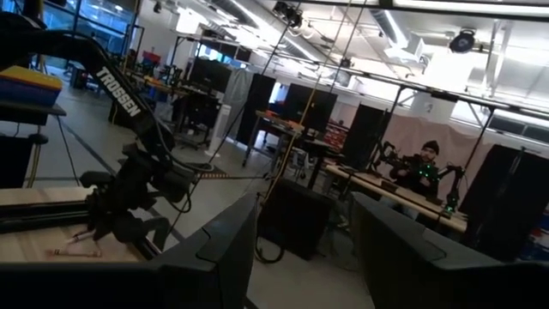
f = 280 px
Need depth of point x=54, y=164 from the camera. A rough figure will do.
It's 2.5 m away.
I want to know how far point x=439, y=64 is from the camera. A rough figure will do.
Approximately 4.3 m.
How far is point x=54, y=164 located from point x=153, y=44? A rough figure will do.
I get 3.1 m.
